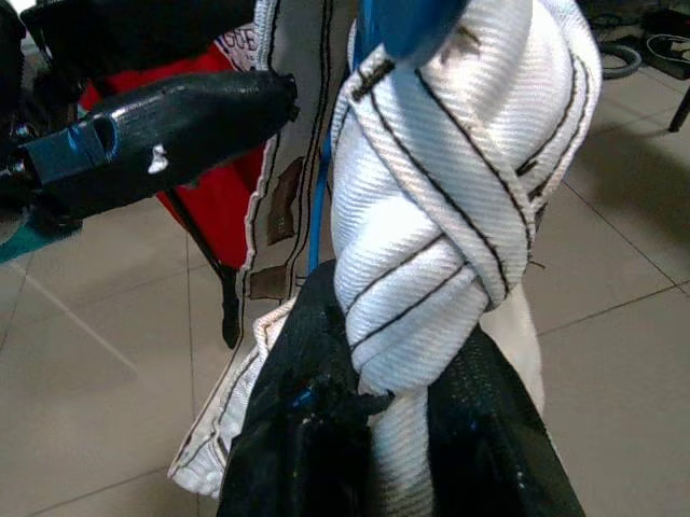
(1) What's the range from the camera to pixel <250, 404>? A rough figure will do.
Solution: I'd say 6 cm.
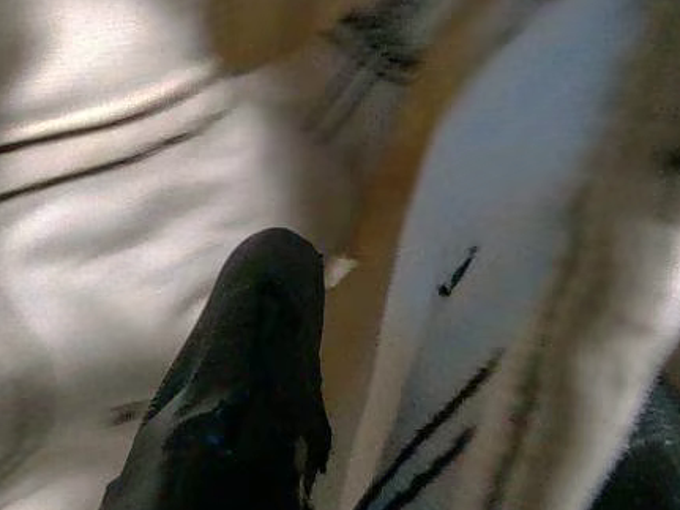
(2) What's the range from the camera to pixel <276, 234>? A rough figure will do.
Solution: I'd say 9 cm.
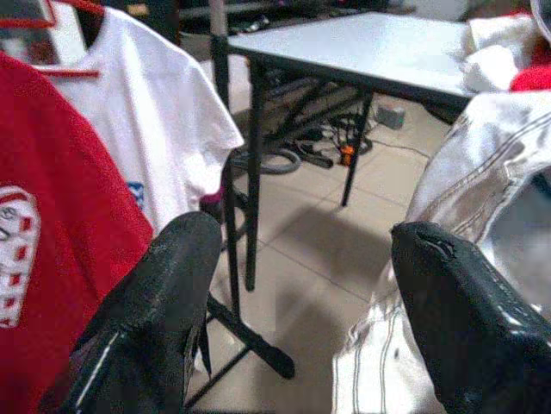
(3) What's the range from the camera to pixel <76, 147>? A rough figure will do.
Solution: I'd say 31 cm.
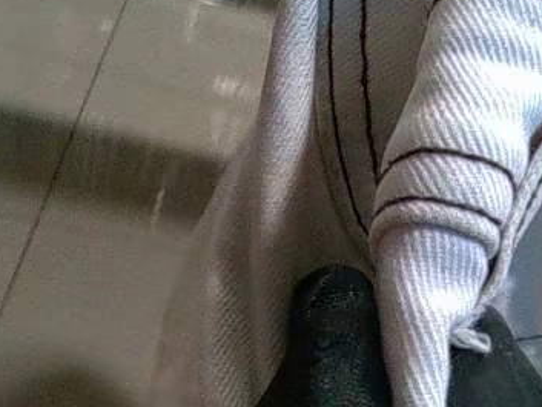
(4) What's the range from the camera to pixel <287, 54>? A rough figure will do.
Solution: I'd say 10 cm.
